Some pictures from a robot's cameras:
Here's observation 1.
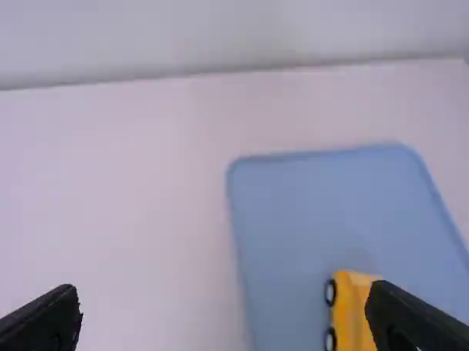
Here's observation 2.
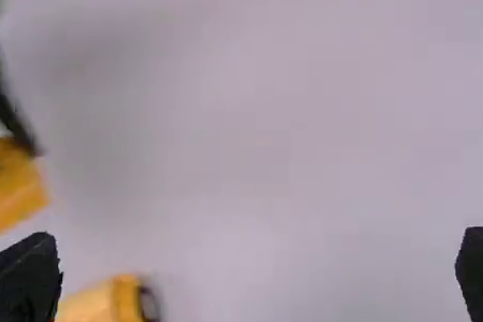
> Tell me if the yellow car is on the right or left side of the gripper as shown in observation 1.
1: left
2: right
2
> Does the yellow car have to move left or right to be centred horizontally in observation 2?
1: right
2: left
1
